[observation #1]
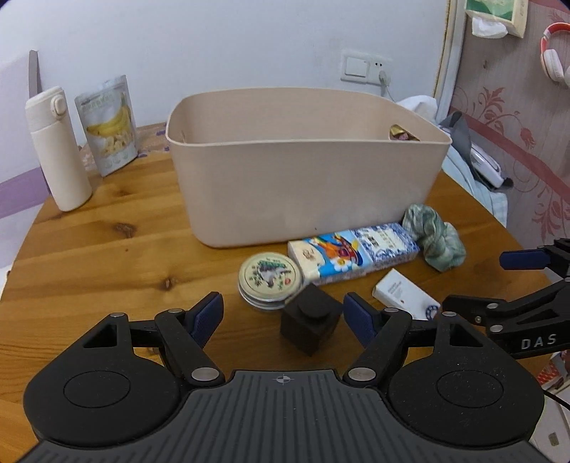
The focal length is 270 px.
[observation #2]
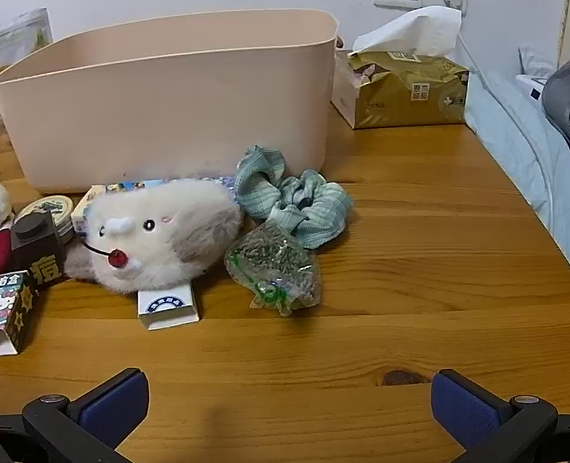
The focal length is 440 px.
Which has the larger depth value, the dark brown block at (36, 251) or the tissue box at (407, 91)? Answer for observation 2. The tissue box, it's more distant.
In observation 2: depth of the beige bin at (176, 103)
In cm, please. Estimated at 30.0 centimeters.
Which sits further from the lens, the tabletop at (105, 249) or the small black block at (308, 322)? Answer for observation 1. Probably the tabletop.
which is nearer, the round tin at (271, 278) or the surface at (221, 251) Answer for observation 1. the round tin at (271, 278)
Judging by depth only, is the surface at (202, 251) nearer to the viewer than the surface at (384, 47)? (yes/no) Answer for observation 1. Yes
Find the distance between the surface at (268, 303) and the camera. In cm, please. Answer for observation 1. The camera is 20.4 centimeters from the surface at (268, 303).
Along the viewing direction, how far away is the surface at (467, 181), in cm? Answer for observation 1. Roughly 46.9 centimeters.
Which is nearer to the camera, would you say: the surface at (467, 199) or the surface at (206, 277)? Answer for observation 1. The surface at (206, 277) is closer to the camera.
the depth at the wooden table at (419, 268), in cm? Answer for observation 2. Depth: 27.8 centimeters.
